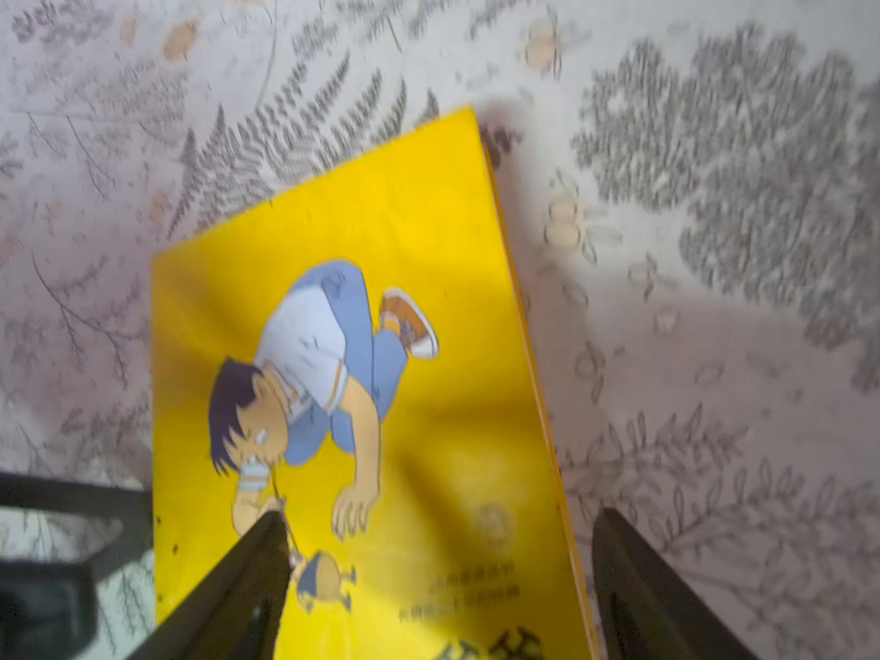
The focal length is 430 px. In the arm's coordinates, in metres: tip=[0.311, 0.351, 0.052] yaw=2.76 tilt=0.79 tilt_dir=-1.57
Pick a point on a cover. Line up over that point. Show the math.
Cover: at (365, 236)
Where the gripper would land: (463, 517)
Offset right in the picture ≈ -0.029 m
Offset up in the picture ≈ 0.075 m
Picture right, in the arm's axes = (cos(yaw), sin(yaw)) = (cos(2.76), sin(2.76)) = (-0.928, 0.372)
Picture up, in the arm's axes = (-sin(yaw), cos(yaw)) = (-0.372, -0.928)
Move = offset right · picture right + offset up · picture up = -0.029 · (-0.928, 0.372) + 0.075 · (-0.372, -0.928) = (-0.001, -0.080) m
Goal = tip + move = (0.311, 0.351) + (-0.001, -0.080) = (0.310, 0.271) m
Length of the move = √((-0.001)² + (-0.080)²) = 0.080 m
Lined up before the move (within 0.02 m)? 0.080 ≥ 0.02, so no
